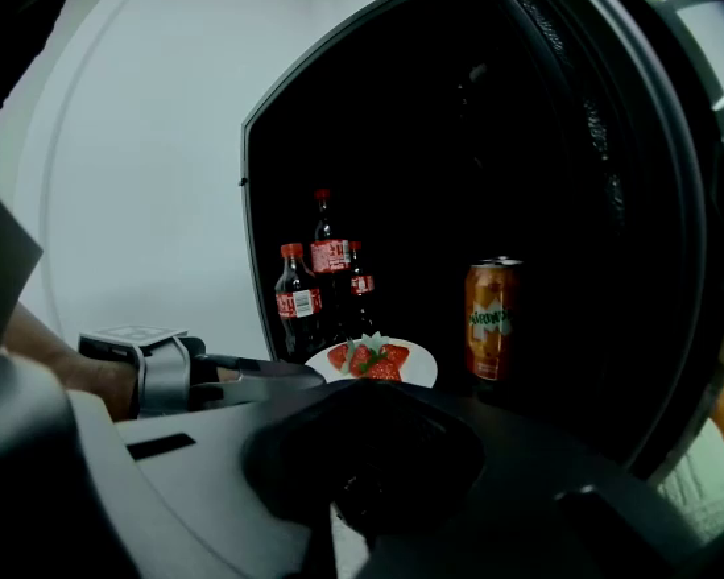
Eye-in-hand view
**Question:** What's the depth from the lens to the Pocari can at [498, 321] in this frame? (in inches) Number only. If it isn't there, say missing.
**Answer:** missing

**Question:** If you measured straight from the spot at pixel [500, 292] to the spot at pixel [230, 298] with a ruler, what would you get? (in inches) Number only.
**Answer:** 24.7

